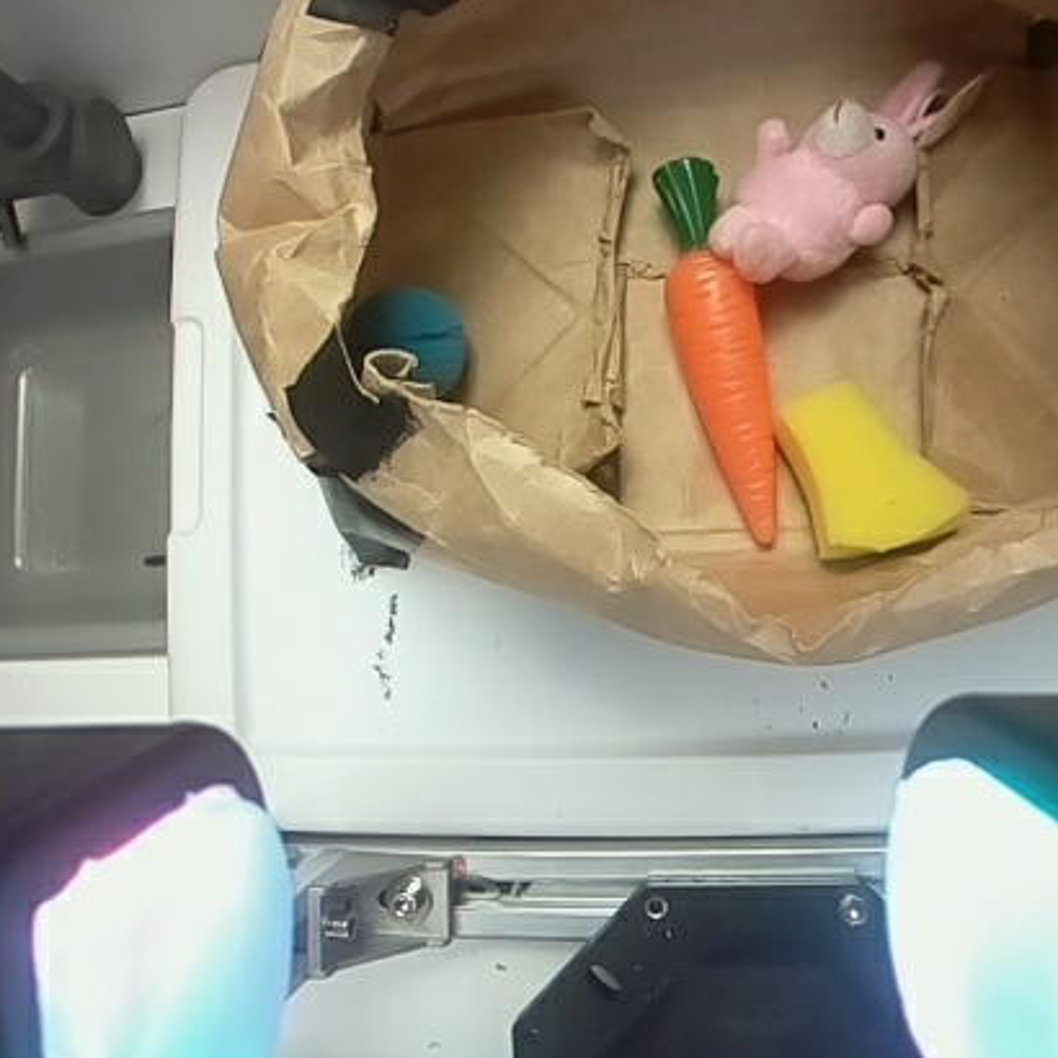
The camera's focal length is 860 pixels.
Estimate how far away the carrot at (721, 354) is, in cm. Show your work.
Physical size ≈ 12.7 cm
Opposite edges: (686, 159), (756, 543)
Size in pixels = √((756 − 686)² + (543 − 159)²) = 390 px
Depth = focal length × physical size ÷ size in pixels = 860 × 12.7 ÷ 390 = 28.0 cm
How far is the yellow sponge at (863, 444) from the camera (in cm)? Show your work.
Physical size ≈ 5.3 cm
Opposite edges: (840, 383), (902, 547)
Size in pixels = √((902 − 840)² + (547 − 383)²) = 175 px
Depth = focal length × physical size ÷ size in pixels = 860 × 5.3 ÷ 175 = 26.0 cm
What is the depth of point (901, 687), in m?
0.264
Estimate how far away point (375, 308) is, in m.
0.287
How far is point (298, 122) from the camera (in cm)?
20.6
